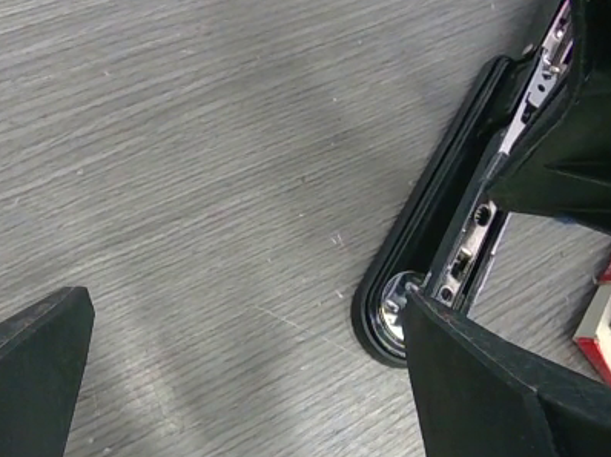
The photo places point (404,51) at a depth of 285 mm.
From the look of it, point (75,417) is 200 mm from the camera.
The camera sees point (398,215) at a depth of 261 mm.
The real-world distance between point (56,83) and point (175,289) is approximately 93 mm.
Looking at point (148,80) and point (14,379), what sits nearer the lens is point (14,379).
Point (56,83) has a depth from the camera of 226 mm.
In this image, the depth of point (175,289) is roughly 223 mm.
